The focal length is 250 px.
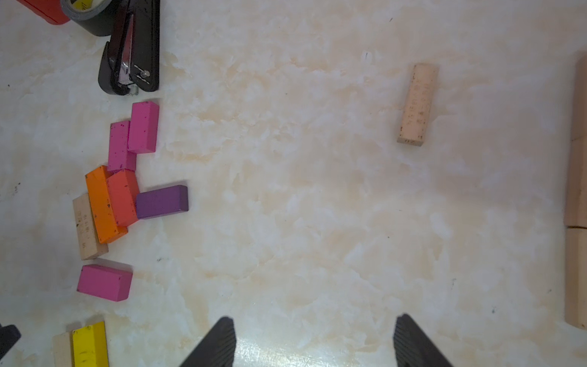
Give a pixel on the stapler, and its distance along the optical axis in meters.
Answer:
[132, 37], 0.345 meters

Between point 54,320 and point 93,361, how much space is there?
92 mm

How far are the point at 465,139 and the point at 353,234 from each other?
0.474 feet

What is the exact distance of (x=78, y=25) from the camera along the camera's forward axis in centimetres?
42.0

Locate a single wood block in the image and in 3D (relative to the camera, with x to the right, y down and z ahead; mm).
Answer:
[418, 103], at (127, -75, 251)

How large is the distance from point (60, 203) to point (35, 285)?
0.103m

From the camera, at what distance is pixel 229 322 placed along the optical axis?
93 mm

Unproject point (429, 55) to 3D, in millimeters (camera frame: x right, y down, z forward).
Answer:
(150, -130, 270)

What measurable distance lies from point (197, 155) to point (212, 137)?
2.8cm

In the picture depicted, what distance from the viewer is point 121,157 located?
335 mm

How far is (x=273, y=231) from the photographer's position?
0.283 metres

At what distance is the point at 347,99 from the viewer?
286 millimetres

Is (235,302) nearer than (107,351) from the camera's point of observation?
Yes

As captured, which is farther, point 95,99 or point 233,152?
point 95,99

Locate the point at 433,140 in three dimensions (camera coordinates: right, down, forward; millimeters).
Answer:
(146, -42, 255)

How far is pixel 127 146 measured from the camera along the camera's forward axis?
33.6 centimetres

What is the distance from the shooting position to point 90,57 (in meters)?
0.400

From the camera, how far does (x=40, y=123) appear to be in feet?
1.325

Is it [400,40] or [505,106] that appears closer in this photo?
[505,106]
